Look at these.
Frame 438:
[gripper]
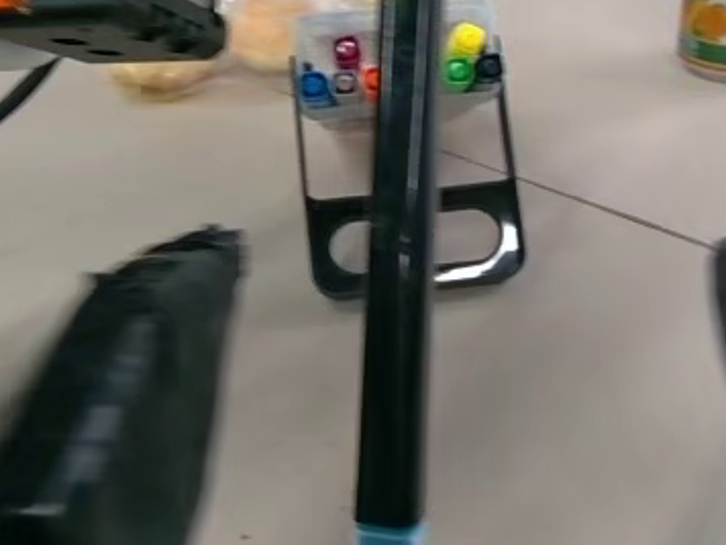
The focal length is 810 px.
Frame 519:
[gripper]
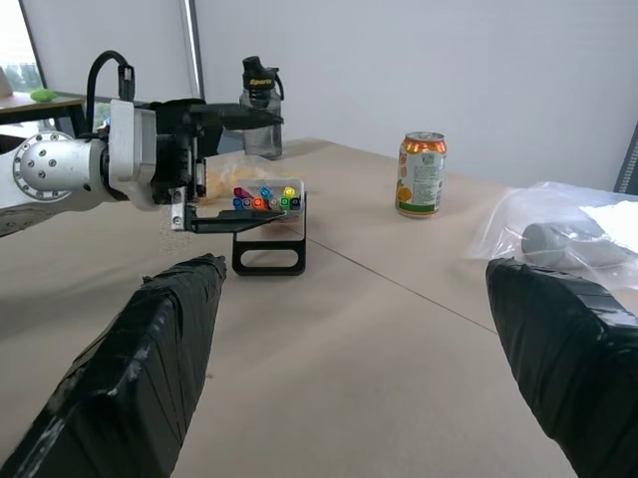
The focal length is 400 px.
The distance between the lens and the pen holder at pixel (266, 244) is 418 mm.
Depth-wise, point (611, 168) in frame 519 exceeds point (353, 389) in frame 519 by 409 mm.
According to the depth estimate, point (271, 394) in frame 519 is 275 mm from the camera.
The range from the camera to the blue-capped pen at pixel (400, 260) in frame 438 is 100 mm.
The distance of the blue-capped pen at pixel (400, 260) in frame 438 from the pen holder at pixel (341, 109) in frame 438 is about 189 mm.
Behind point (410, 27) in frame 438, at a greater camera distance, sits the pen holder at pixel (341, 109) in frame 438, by 180 mm.
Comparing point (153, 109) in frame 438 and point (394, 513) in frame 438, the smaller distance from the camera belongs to point (394, 513) in frame 438.
